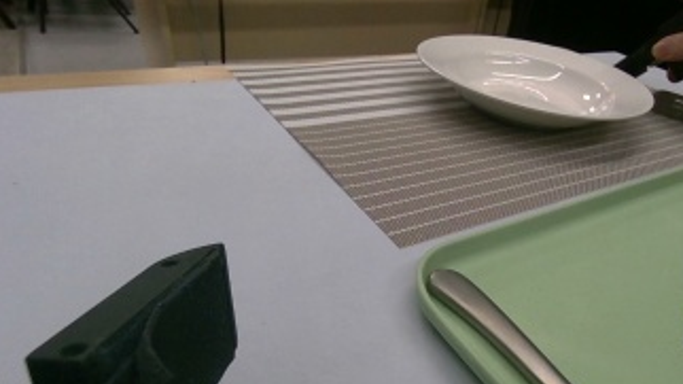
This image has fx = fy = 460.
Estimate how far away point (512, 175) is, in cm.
32.5
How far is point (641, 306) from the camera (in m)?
0.227
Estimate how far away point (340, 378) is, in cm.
17.5
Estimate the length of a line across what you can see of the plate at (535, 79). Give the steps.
True span ≈ 19.6 cm
Opposite edges: (420, 61), (651, 107)
Span in the image = √((651 − 420)² + (107 − 61)²) = 236 px
